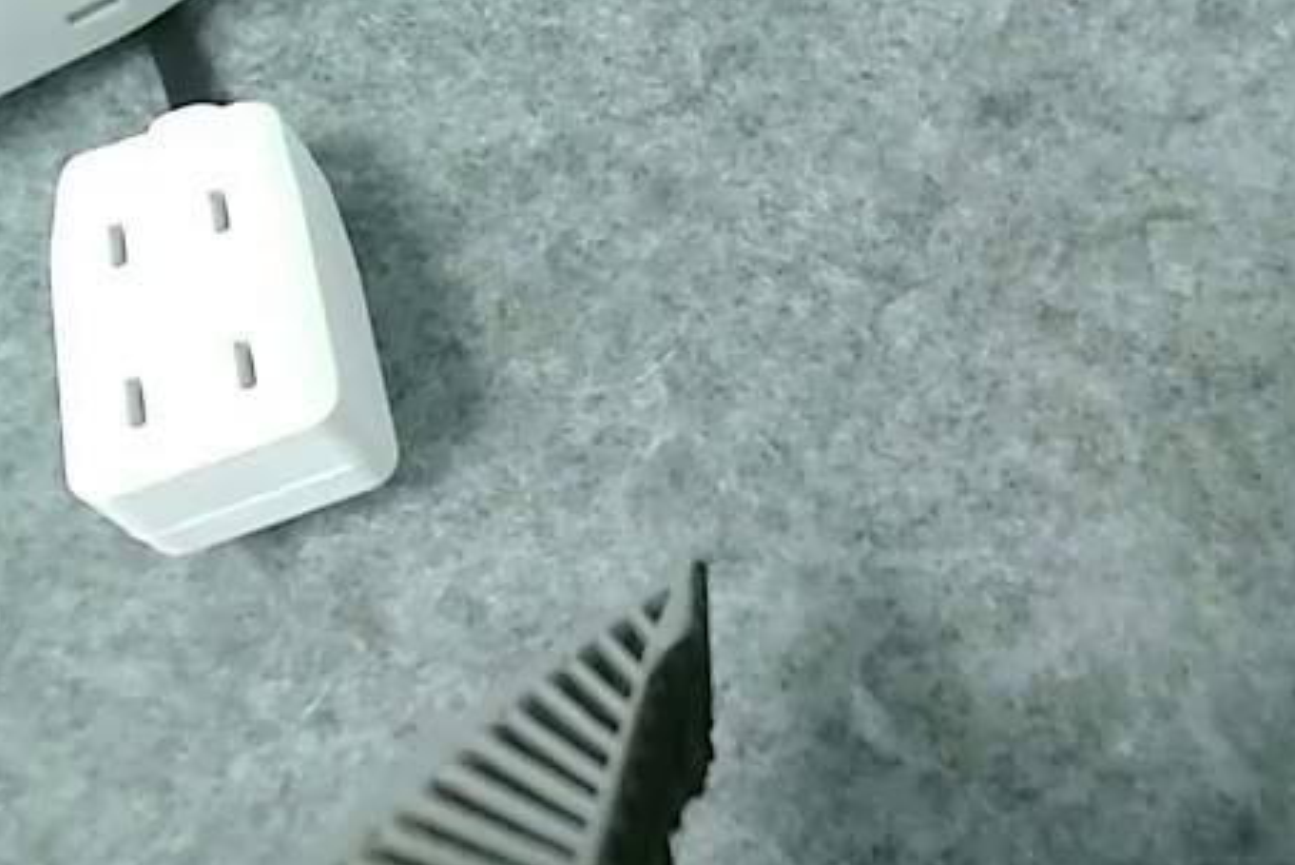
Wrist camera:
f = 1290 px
End to end, the double socket spans about 4.7 cm.
